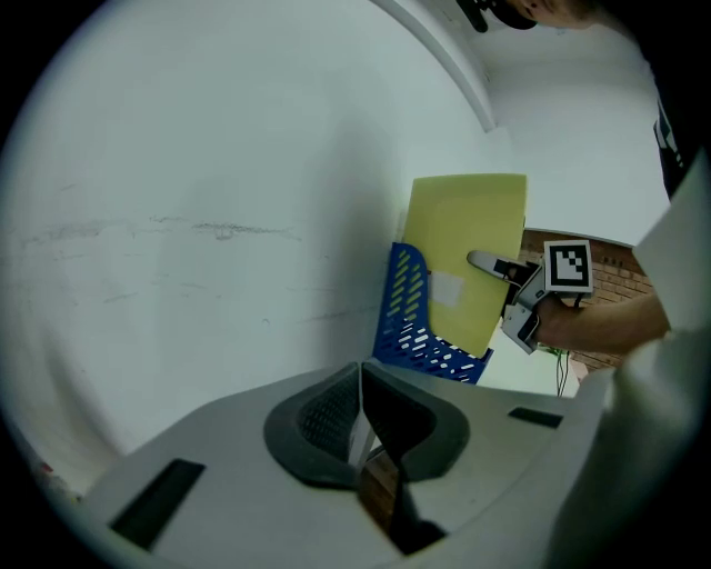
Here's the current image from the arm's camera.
Give the 3D distance separating the point at <417, 322> and the point at <468, 261>. Use a full sentence. The point at <468, 261> lies at a distance from the point at <417, 322> of about 15.3 centimetres.
Tell me the distance between the camera and the point at <417, 322>. Use a full sentence. From where the picture was taken, the point at <417, 322> is about 32.5 centimetres away.
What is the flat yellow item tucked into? A blue perforated holder
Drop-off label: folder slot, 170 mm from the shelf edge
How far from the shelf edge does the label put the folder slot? 170 mm
Need depth of the point at <468, 261> from the camera. Use a full sentence. The camera is separated from the point at <468, 261> by 26.0 centimetres.
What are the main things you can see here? Yellow folder, blue perforated holder, grippers, a person's arm, white wall
Depth to the surface at <321, 249>, please. Use a full sentence. Seen from the camera, the surface at <321, 249> lies at a depth of 29.1 centimetres.
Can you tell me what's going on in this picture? A fisheye view past a gripper's dark jaws shows a second gripper, by a person's arm, at a flat yellow folder-like item in a blue perforated holder beside a scuffed white wall.
